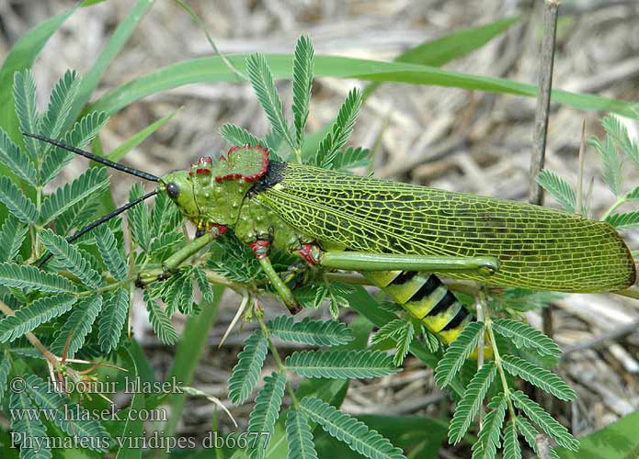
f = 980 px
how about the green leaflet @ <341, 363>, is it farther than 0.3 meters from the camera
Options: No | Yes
No
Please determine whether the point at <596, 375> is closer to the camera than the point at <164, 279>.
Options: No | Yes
No
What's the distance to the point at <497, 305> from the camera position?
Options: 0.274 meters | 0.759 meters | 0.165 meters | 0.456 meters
0.165 meters
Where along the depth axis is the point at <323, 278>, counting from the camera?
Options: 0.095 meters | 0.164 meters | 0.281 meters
0.164 meters
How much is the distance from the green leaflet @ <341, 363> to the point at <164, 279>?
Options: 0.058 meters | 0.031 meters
0.031 meters
